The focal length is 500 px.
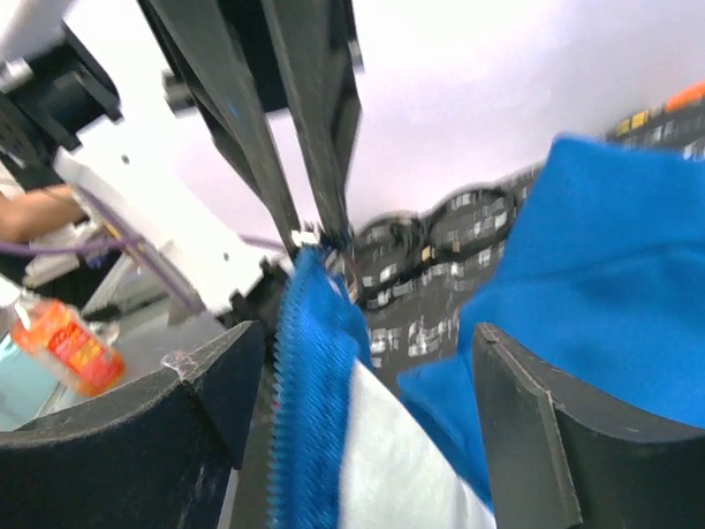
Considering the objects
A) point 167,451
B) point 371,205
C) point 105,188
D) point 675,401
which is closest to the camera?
point 167,451

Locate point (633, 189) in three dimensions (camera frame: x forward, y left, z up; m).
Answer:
(0.439, -0.258, 0.069)

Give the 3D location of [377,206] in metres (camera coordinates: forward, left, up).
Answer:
(0.830, -0.043, 0.095)

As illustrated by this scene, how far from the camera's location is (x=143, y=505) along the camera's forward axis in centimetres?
7.7

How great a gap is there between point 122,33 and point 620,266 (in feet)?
2.21

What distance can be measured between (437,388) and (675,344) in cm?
19.9

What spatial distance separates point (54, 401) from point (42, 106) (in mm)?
618

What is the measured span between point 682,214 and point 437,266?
0.975 ft

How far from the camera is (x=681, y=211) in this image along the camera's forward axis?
0.40m

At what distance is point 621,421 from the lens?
6.6cm

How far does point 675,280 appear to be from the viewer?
367mm

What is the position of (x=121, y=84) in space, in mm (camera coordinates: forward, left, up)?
(723, 320, 250)

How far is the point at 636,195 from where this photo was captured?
0.43 metres

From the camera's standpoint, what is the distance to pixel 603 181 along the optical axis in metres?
0.46

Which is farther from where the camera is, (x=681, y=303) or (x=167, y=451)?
(x=681, y=303)

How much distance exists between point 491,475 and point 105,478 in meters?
0.09

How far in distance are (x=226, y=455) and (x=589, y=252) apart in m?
0.40

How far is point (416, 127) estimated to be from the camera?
2.465ft

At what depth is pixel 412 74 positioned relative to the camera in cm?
70.6

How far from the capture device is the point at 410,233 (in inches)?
27.74

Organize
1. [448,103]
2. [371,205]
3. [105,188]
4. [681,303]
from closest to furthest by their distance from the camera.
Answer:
[681,303] < [105,188] < [448,103] < [371,205]

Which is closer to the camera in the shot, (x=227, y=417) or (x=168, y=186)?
(x=227, y=417)

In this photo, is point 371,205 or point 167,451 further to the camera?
point 371,205
